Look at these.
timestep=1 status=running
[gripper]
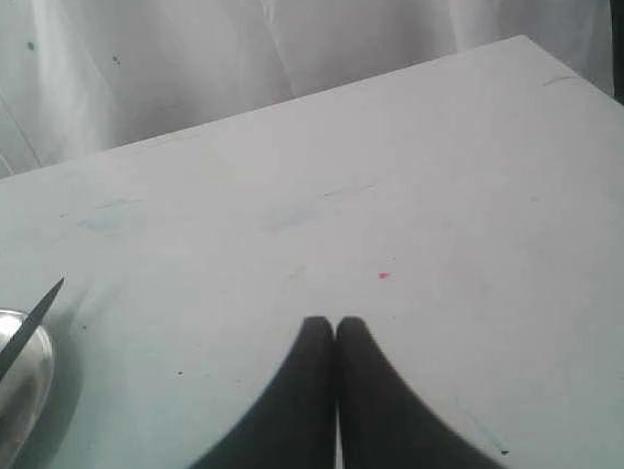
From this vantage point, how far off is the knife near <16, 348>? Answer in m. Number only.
0.416

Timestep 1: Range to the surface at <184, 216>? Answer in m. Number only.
0.555

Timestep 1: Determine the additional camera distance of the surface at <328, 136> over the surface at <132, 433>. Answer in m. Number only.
0.274

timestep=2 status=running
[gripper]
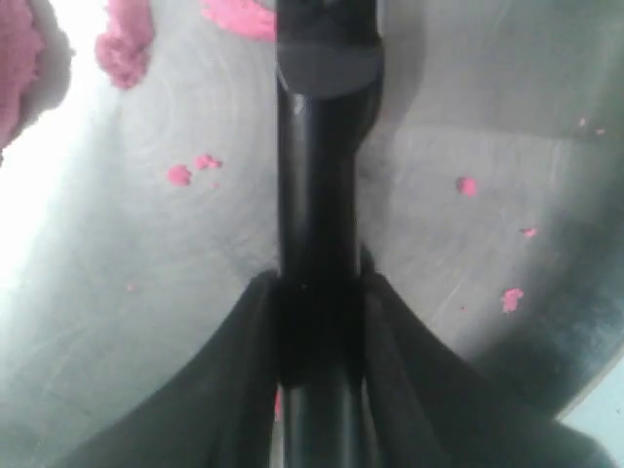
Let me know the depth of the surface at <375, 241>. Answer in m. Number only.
0.121

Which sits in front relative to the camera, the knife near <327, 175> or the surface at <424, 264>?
knife near <327, 175>

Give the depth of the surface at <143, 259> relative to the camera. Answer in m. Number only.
0.113

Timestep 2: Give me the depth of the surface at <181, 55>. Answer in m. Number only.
0.100

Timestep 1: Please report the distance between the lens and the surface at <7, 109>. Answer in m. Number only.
0.853

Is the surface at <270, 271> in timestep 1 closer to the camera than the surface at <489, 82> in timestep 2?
nope

